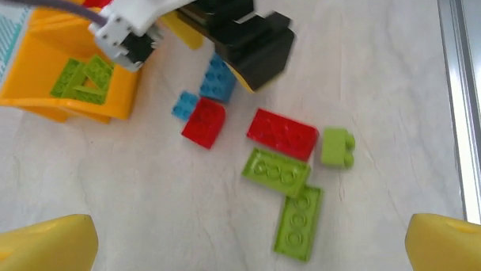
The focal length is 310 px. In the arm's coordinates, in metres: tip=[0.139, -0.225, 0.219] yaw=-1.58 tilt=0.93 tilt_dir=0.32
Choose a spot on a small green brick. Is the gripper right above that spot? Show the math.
Small green brick: pixel (338, 147)
Spot straight below the gripper: (342, 240)
Error right in the image ≈ 0.009 m
Error up in the image ≈ 0.072 m
Image right, in the arm's axes = (cos(yaw), sin(yaw)) = (cos(-1.58), sin(-1.58)) = (-0.009, -1.000)
Image up, in the arm's axes = (-sin(yaw), cos(yaw)) = (1.000, -0.009)
Move = error right × image right + error up × image up = 0.009 × (-0.009, -1.000) + 0.072 × (1.000, -0.009) = (0.072, -0.010) m
New position = tip + move = (0.139, -0.225) + (0.072, -0.010) = (0.211, -0.235) m
Length of the move = √(0.072² + (-0.010)²) = 0.073 m
Lined up (within 0.02 m)? 0.073 ≥ 0.02, so no
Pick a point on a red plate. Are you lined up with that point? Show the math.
Red plate: pixel (282, 134)
Spot straight below the gripper: (342, 240)
Error right in the image ≈ -0.041 m
Error up in the image ≈ 0.095 m
Image right, in the arm's axes = (cos(yaw), sin(yaw)) = (cos(-1.58), sin(-1.58)) = (-0.009, -1.000)
Image up, in the arm's axes = (-sin(yaw), cos(yaw)) = (1.000, -0.009)
Move = error right × image right + error up × image up = -0.041 × (-0.009, -1.000) + 0.095 × (1.000, -0.009) = (0.095, 0.040) m
New position = tip + move = (0.139, -0.225) + (0.095, 0.040) = (0.234, -0.185) m
Length of the move = √(0.095² + 0.040²) = 0.103 m
Lined up (within 0.02 m)? 0.103 ≥ 0.02, so no
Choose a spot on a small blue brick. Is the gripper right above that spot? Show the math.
Small blue brick: pixel (184, 104)
Spot straight below the gripper: (342, 240)
Error right in the image ≈ -0.155 m
Error up in the image ≈ 0.146 m
Image right, in the arm's axes = (cos(yaw), sin(yaw)) = (cos(-1.58), sin(-1.58)) = (-0.009, -1.000)
Image up, in the arm's axes = (-sin(yaw), cos(yaw)) = (1.000, -0.009)
Move = error right × image right + error up × image up = -0.155 × (-0.009, -1.000) + 0.146 × (1.000, -0.009) = (0.147, 0.154) m
New position = tip + move = (0.139, -0.225) + (0.147, 0.154) = (0.286, -0.071) m
Length of the move = √(0.147² + 0.154²) = 0.213 m
Lined up (within 0.02 m)? 0.213 ≥ 0.02, so no
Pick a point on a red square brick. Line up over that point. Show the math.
Red square brick: pixel (204, 122)
Spot straight below the gripper: (342, 240)
Error right in the image ≈ -0.127 m
Error up in the image ≈ 0.120 m
Image right, in the arm's axes = (cos(yaw), sin(yaw)) = (cos(-1.58), sin(-1.58)) = (-0.009, -1.000)
Image up, in the arm's axes = (-sin(yaw), cos(yaw)) = (1.000, -0.009)
Move = error right × image right + error up × image up = -0.127 × (-0.009, -1.000) + 0.120 × (1.000, -0.009) = (0.121, 0.126) m
New position = tip + move = (0.139, -0.225) + (0.121, 0.126) = (0.260, -0.099) m
Length of the move = √(0.121² + 0.126²) = 0.175 m
Lined up to begin with (within 0.02 m)? 0.175 ≥ 0.02, so no
